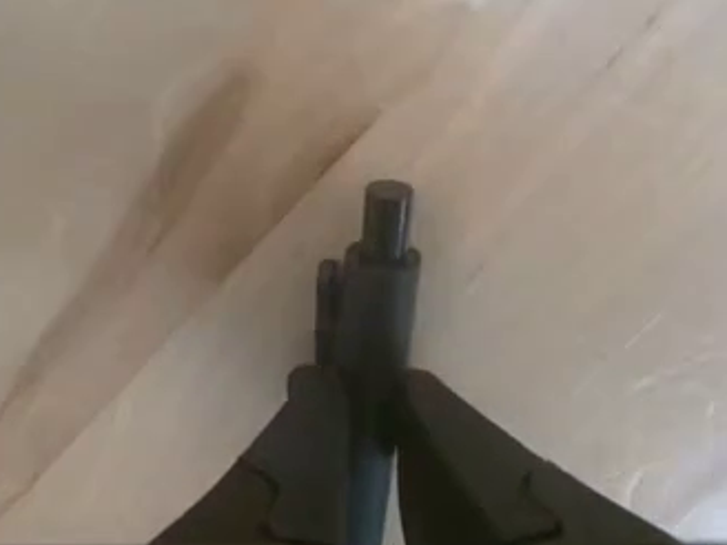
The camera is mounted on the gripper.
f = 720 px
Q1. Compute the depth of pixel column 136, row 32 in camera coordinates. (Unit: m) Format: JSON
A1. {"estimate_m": 0.083}

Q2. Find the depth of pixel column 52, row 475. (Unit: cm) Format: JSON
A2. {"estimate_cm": 11.1}

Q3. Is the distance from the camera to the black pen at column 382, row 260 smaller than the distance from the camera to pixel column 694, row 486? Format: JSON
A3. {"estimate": true}

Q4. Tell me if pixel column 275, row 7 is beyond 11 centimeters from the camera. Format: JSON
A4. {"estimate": false}

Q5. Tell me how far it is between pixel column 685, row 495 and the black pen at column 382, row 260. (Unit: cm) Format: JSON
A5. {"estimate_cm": 7.9}

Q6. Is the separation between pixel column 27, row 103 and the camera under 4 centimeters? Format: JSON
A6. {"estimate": false}

